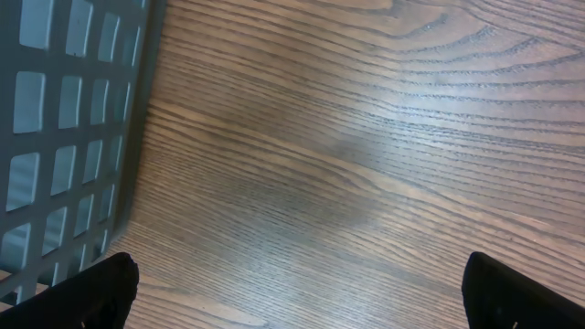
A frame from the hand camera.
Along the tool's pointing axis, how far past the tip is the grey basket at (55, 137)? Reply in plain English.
Close to 6.3 cm.
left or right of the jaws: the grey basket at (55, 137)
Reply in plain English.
Easy: left.
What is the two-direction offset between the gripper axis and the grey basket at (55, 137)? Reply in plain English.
Go 11.5 cm left and 2.2 cm up.
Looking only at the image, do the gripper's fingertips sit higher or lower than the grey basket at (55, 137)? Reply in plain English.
The gripper's fingertips are lower in the image.
